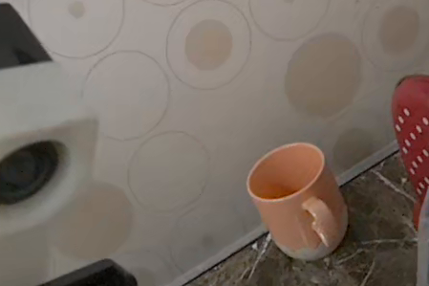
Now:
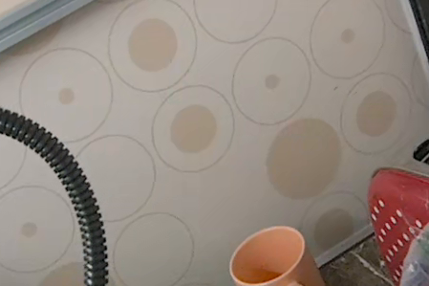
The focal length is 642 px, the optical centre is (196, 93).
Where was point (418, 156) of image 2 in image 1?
out of view
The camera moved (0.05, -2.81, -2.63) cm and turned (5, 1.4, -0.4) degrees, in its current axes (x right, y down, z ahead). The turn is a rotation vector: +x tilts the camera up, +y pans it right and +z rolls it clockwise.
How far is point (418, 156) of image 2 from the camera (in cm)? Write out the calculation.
Same point in image 1: out of view, so can't triangulate
Depth by eye ≈ 57.6 cm
